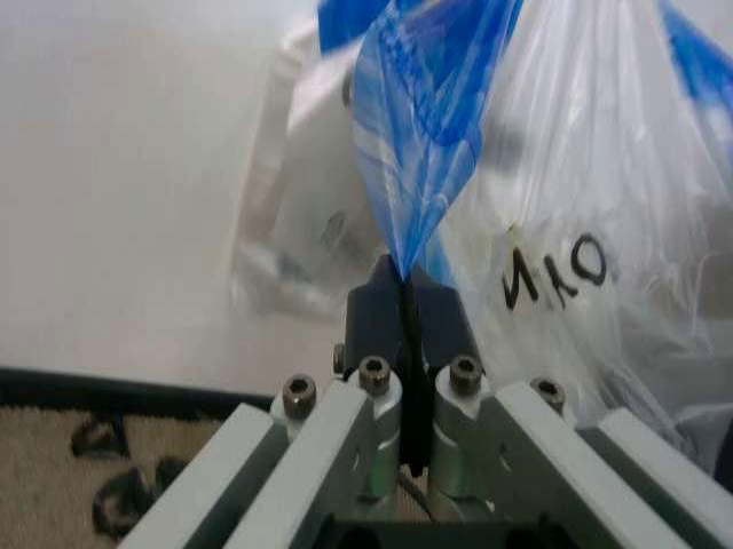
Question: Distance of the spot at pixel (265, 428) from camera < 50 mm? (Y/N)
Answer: N

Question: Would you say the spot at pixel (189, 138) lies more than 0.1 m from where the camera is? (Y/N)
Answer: Y

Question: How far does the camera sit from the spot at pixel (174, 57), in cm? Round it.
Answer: 31 cm

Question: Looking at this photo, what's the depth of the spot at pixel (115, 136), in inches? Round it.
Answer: 13 in

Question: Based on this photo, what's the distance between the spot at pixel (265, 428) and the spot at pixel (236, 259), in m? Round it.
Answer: 0.37 m

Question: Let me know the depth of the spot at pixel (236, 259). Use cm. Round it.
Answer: 42 cm

